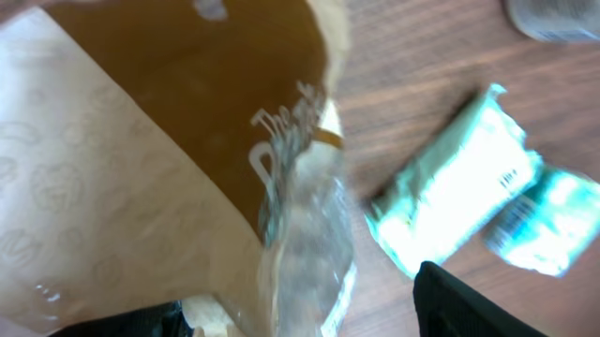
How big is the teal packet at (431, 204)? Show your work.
Real size ≈ 11.4 cm
Endpoints: (383, 248), (519, 127)
Apparent size = √((519 - 383)² + (248 - 127)²) = 182 px
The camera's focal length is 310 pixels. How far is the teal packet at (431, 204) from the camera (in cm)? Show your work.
Depth = focal length · real size / apparent size = 310 · 11.4 / 182 = 19.4 cm
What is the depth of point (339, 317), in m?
0.26
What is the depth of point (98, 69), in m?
0.17
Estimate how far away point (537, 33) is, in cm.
16.9
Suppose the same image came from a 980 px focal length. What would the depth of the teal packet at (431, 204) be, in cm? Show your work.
Depth = focal length · real size / apparent size = 980 · 11.4 / 182 = 61.4 cm
